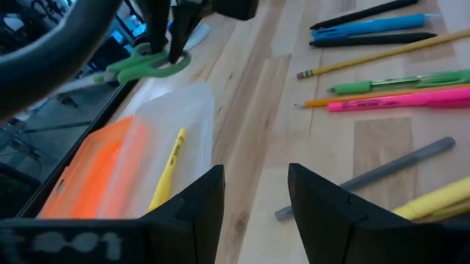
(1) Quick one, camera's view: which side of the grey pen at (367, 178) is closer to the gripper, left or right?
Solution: left
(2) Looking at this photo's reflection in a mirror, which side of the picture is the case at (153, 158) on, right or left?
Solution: right
